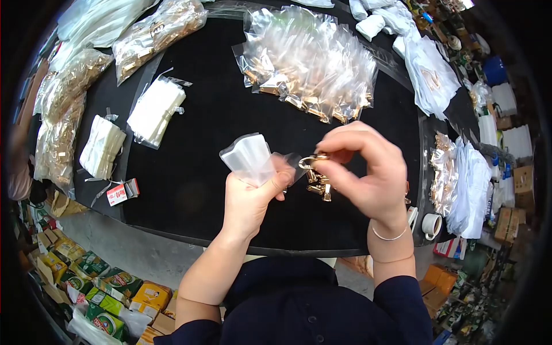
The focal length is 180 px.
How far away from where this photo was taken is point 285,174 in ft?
0.718

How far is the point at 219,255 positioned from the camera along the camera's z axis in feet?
0.712

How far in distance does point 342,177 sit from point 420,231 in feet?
1.598

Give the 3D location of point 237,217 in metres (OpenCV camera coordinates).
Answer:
(-0.052, 0.050, 0.213)

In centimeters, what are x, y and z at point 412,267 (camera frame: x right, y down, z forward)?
(24.3, 16.4, 21.7)

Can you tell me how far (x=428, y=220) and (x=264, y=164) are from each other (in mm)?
518

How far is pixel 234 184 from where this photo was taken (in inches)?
8.78

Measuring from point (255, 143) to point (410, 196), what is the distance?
1.455 feet

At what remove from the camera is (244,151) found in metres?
0.201

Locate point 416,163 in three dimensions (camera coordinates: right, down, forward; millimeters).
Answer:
(393, -41, 386)

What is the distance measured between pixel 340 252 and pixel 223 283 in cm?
23.2

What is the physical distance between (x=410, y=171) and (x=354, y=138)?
1.292 ft

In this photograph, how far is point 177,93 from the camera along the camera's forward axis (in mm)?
219

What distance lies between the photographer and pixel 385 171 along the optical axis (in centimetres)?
12.9

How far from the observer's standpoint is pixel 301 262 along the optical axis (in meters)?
0.361

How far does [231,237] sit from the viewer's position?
21.3 cm

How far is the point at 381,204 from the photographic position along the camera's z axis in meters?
0.146
